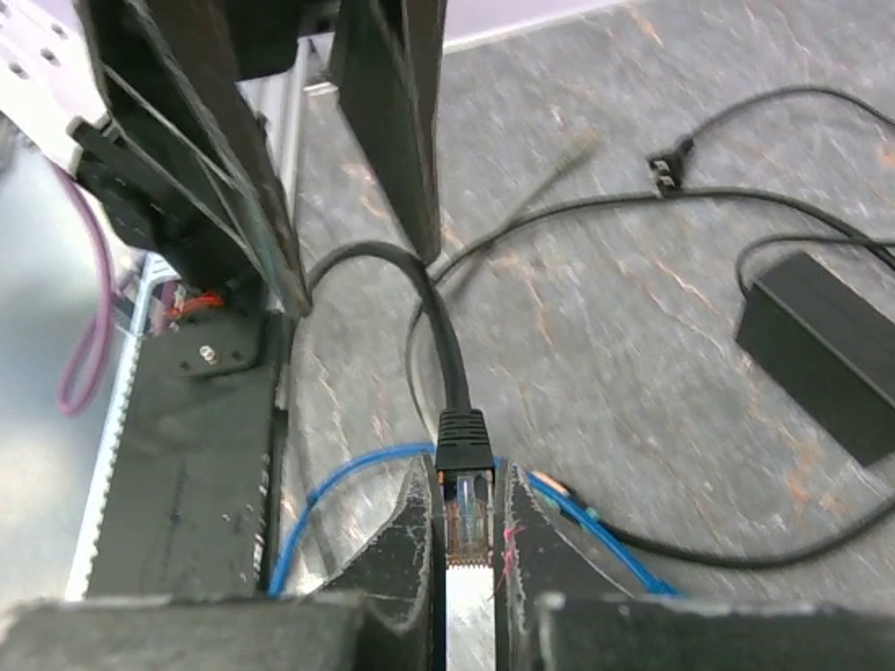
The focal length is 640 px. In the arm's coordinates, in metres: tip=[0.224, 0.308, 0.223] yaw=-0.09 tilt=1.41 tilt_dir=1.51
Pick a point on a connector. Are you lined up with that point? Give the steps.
Connector: pixel (667, 163)
Going straight down, the gripper lands at: (477, 481)
Offset right in the image ≈ 0.103 m
Offset up in the image ≈ 0.309 m
Image right, in the arm's axes = (cos(yaw), sin(yaw)) = (cos(-0.09), sin(-0.09)) = (0.996, -0.090)
Image up, in the arm's axes = (-sin(yaw), cos(yaw)) = (0.090, 0.996)
Move = offset right · image right + offset up · image up = 0.103 · (0.996, -0.090) + 0.309 · (0.090, 0.996) = (0.130, 0.298) m
Target = tip + move = (0.224, 0.308) + (0.130, 0.298) = (0.354, 0.606) m
Distance to move = √(0.130² + 0.298²) = 0.325 m
Lined up (within 0.02 m)? 0.325 ≥ 0.02, so no
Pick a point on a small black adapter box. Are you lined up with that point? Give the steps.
Small black adapter box: pixel (866, 381)
Going straight down, the gripper lands at: (477, 481)
Offset right in the image ≈ 0.160 m
Offset up in the image ≈ 0.099 m
Image right, in the arm's axes = (cos(yaw), sin(yaw)) = (cos(-0.09), sin(-0.09)) = (0.996, -0.090)
Image up, in the arm's axes = (-sin(yaw), cos(yaw)) = (0.090, 0.996)
Move = offset right · image right + offset up · image up = 0.160 · (0.996, -0.090) + 0.099 · (0.090, 0.996) = (0.168, 0.084) m
Target = tip + move = (0.224, 0.308) + (0.168, 0.084) = (0.392, 0.392) m
Distance to move = √(0.168² + 0.084²) = 0.188 m
Lined up (within 0.02 m)? 0.188 ≥ 0.02, so no
